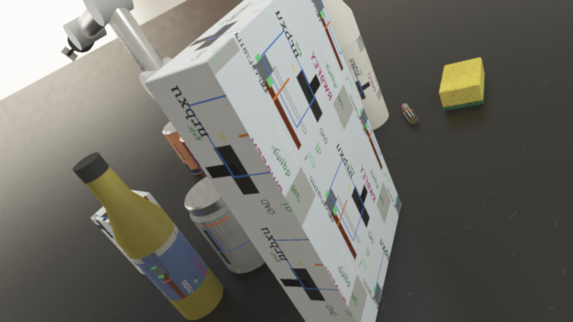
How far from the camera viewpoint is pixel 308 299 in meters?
0.36

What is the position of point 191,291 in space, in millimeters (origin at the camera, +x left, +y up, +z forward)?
(112, -153, 481)

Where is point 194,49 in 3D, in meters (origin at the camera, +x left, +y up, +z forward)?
(0.064, 0.077, 0.281)

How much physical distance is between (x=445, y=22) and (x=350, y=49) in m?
0.42

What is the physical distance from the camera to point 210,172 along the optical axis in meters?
0.30

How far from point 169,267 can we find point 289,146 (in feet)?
0.80

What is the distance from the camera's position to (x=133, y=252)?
443mm

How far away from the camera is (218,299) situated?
0.51 meters

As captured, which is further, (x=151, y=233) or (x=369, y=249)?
(x=151, y=233)

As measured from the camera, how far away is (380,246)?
0.43 metres

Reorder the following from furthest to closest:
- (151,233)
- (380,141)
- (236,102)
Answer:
(380,141), (151,233), (236,102)

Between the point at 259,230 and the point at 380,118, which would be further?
the point at 380,118

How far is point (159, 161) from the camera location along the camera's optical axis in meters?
0.98

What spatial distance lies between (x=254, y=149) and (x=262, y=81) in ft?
0.16

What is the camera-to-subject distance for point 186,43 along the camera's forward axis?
2.23m

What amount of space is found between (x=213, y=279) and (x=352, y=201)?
0.23 m

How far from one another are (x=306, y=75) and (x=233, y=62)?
9.5 centimetres

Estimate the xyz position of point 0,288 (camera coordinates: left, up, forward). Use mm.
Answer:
(562, -251, 804)

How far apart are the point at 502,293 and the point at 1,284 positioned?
0.90 meters

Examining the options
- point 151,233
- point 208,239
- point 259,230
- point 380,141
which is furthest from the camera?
point 380,141

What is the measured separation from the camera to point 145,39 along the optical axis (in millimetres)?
950

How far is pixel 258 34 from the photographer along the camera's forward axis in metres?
0.28

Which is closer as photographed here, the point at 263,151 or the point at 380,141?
the point at 263,151
